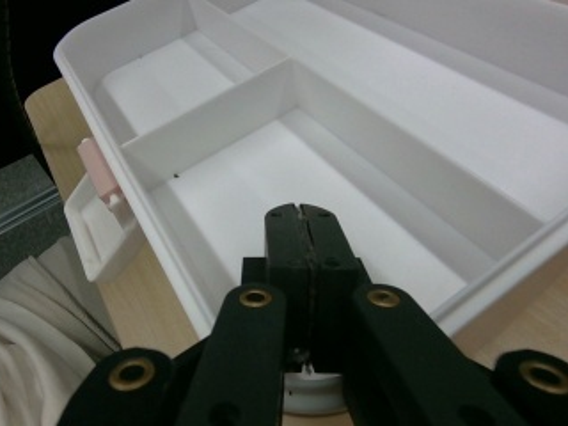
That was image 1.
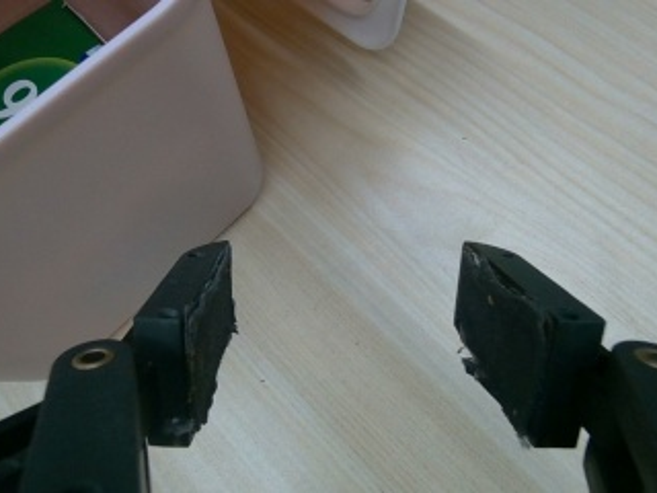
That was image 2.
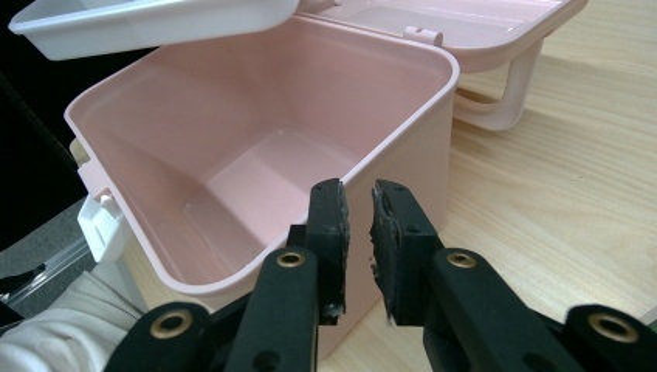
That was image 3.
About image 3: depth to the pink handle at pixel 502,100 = 0.249 m
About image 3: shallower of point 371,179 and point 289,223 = point 371,179
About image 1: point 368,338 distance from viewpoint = 0.066 m
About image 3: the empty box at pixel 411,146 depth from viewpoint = 0.136 m
